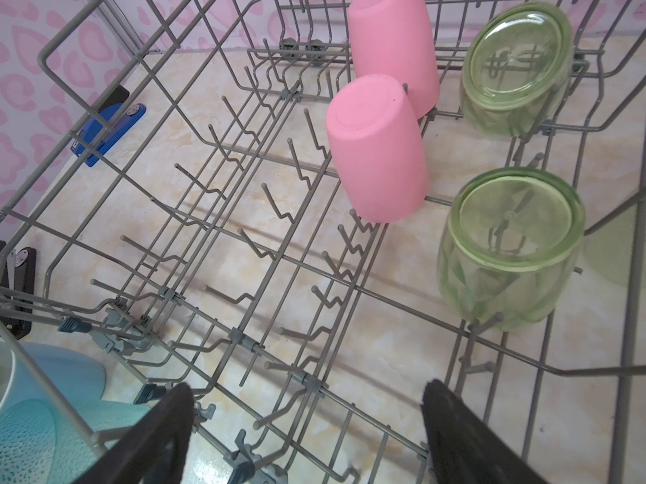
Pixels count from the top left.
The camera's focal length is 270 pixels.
Someone sees this photo reflected in a mirror. Which half, left or right, should they look at to find the light-blue mug? -> right
If a second camera were placed far out along the first camera's view direction, facing back at it, which object would it see as more distant, the pink cup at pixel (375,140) or the light-blue mug? -> the pink cup
Suppose a robot drags the light-blue mug a little to the left. Relative to the image, is that away from the centre or toward the centre? -> away from the centre
Using a depth slice that isolates whichever of the pink cup and the light-blue mug is nearer, would the slice contain the light-blue mug? -> no
